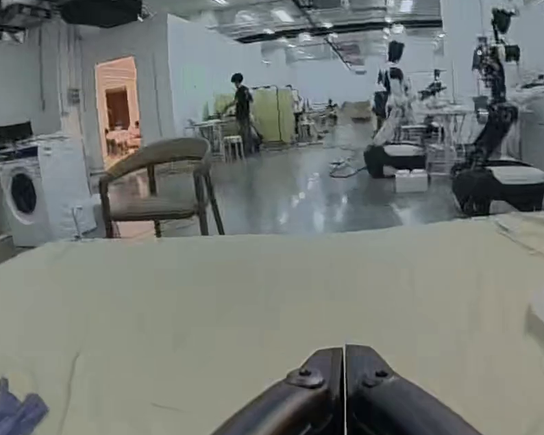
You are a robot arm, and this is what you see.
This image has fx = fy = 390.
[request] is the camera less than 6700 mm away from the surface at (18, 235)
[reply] Yes.
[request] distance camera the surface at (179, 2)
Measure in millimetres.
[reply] Around 7712 mm.
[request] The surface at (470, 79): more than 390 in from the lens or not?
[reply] No.
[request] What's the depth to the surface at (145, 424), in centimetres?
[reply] Around 49.5 cm.
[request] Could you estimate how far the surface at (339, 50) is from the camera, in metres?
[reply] Around 7.498 m.
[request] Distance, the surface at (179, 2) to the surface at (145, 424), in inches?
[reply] Around 353.8 in.
